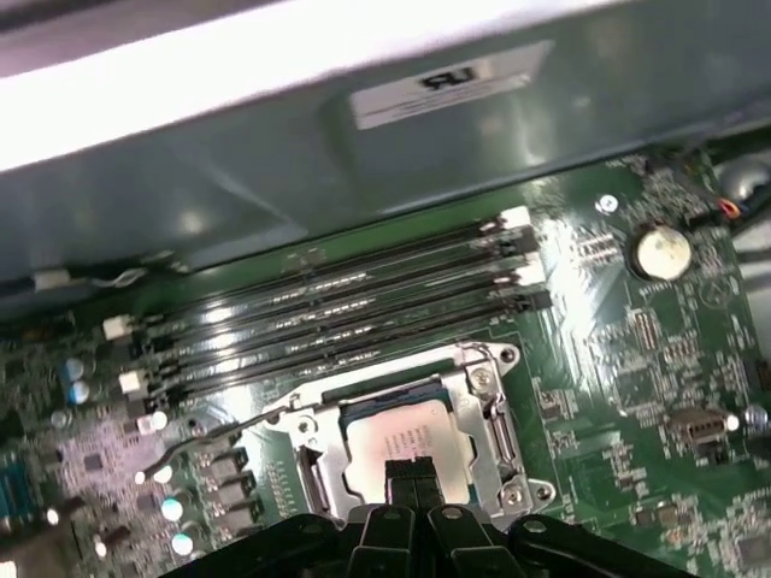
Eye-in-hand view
- Could a parallel gripper set to 50 mm close around the coin battery seen at (660,249)? Return a boolean.
= True
- What's the depth of the silver cpu cover seen at (483,405) in this frame (millimeters)? Leave out the unit.
= 182
- Please determine how far apart the silver cpu cover seen at (483,405) and the coin battery seen at (660,249) are. (in millimeters) Leave out the unit.
= 88
